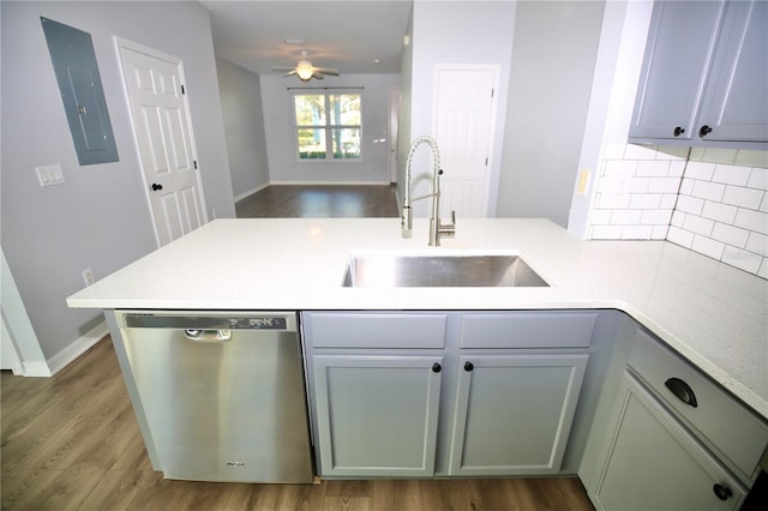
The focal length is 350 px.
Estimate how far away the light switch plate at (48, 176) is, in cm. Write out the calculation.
Edge pixels: (36, 177), (62, 172)
Real size ≈ 15.8 cm
Size in pixels = sqrt((62 - 36)^2 + (177 - 172)^2) = 26 px
Depth = focal length * real size / size in pixels = 350 * 15.8 / 26 = 212.7 cm
